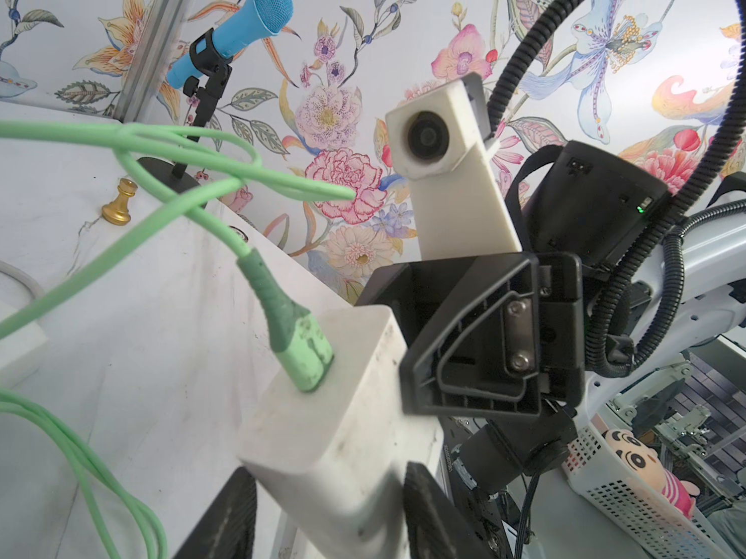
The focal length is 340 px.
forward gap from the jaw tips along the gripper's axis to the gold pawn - 12.3 inches.
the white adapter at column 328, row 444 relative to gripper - Left 0.0 inches, then up 1.2 inches, then back 0.5 inches.
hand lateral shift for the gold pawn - Left 9.5 inches.
